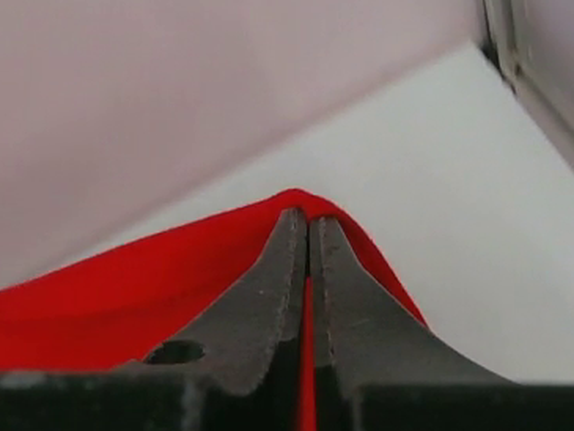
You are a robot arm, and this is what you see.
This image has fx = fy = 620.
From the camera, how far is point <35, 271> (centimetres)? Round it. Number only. 56
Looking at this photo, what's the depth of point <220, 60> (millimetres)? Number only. 485
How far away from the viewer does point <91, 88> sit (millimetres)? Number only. 463
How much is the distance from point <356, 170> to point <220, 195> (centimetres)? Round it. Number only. 13
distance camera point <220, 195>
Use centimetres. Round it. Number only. 57
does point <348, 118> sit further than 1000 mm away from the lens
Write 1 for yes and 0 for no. 0
